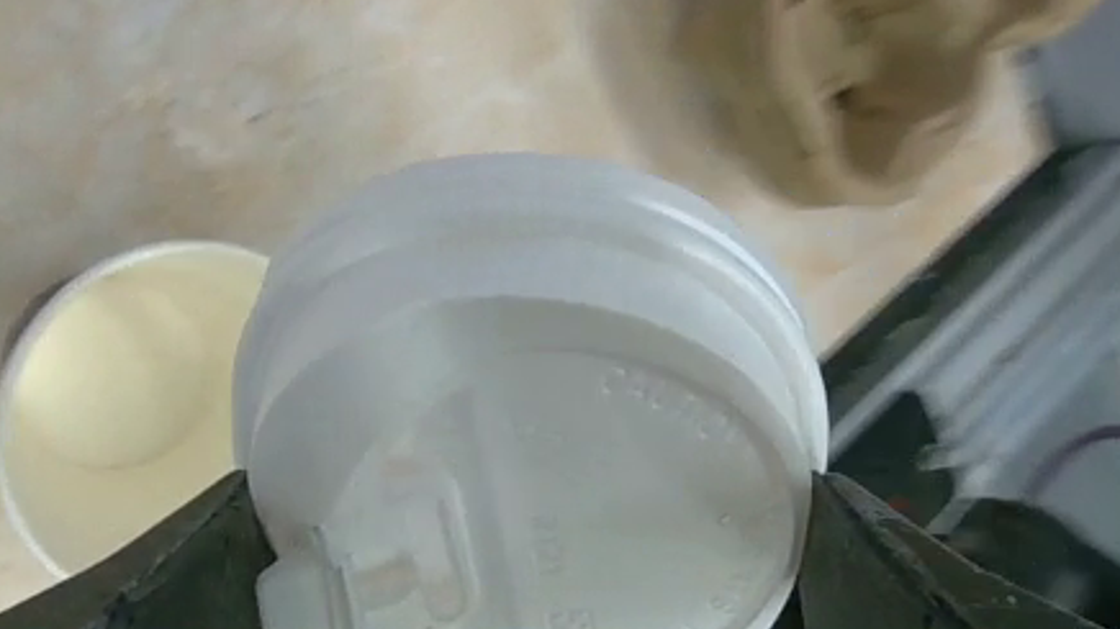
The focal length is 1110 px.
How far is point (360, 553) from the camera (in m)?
0.13
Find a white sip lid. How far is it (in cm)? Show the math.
Location: (530, 417)
Opposite edges: (253, 497), (823, 404)
Size in the image = sqrt((823 - 253)**2 + (497 - 404)**2) = 578 px
True size ~ 6.7 cm
Depth = focal length * true size / size in the image = 1110 * 6.7 / 578 = 12.9 cm
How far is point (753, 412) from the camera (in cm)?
12.4
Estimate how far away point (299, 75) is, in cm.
37.0
